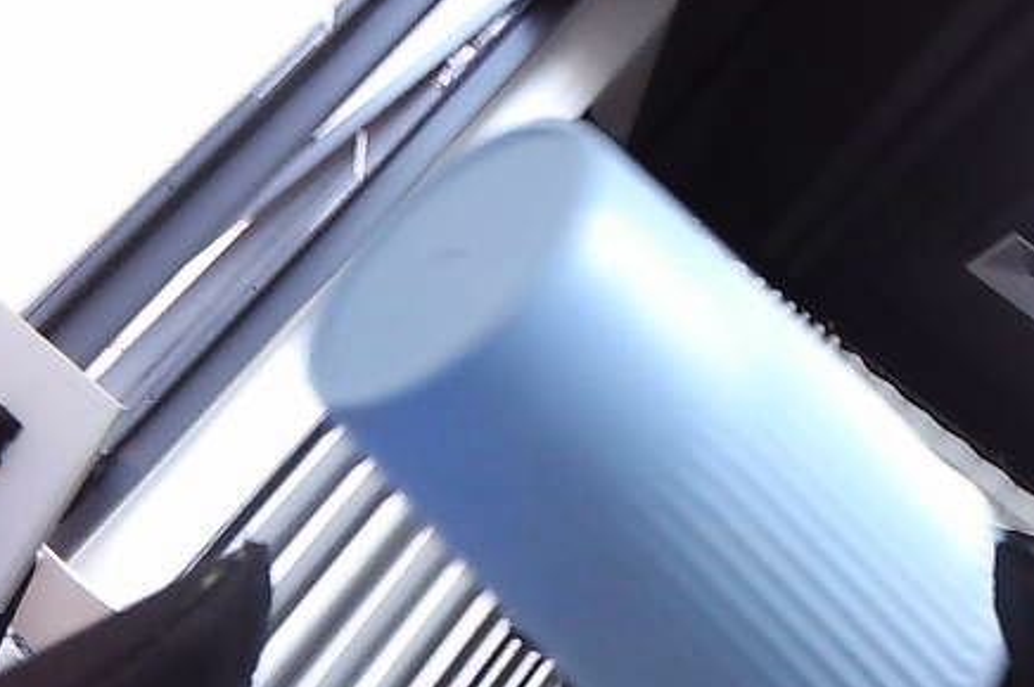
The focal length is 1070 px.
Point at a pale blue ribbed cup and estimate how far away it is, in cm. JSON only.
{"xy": [665, 472], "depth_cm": 19.8}
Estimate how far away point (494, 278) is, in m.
0.203
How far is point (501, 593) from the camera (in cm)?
22.0
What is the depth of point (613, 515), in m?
0.200
